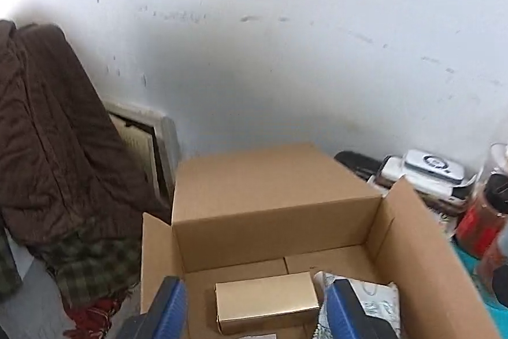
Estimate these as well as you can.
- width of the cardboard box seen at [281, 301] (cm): 5.0
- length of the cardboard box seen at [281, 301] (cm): 9.9
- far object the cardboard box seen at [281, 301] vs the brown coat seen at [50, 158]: brown coat
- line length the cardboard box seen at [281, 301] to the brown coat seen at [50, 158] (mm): 549
